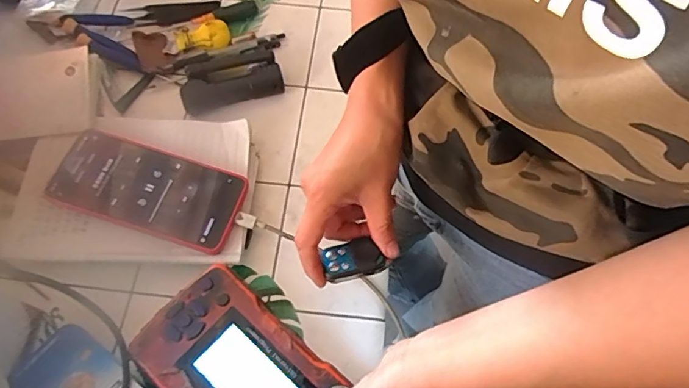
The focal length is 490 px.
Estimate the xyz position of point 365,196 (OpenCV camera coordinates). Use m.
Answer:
(0.015, 0.002, 0.346)

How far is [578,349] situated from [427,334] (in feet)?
0.296

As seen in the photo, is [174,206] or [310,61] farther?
[310,61]

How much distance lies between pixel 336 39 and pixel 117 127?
253mm

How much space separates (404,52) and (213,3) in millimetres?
328

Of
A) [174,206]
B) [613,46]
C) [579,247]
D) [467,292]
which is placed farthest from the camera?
[467,292]

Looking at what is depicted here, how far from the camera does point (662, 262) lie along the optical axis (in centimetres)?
23.5

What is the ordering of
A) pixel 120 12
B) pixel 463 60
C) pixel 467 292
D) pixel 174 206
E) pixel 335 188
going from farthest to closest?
pixel 120 12
pixel 467 292
pixel 174 206
pixel 335 188
pixel 463 60

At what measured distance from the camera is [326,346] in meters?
0.409

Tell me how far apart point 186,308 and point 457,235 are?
22.5 centimetres

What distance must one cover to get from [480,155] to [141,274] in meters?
0.300

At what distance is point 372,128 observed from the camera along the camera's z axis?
335 millimetres

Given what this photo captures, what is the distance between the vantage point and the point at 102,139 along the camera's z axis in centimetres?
44.7

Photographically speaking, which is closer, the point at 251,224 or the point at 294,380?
the point at 294,380

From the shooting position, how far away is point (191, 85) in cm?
48.6

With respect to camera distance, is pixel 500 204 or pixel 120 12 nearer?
pixel 500 204

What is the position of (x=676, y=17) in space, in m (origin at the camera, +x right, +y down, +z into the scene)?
(0.099, -0.052, 0.145)

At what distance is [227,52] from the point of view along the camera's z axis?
0.527 m

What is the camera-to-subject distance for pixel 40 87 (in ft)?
1.497

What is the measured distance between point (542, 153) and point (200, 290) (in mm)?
274

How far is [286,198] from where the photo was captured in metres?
0.465

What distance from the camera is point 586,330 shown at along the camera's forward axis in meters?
0.238

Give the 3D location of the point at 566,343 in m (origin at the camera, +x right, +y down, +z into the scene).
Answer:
(0.110, 0.074, 0.242)
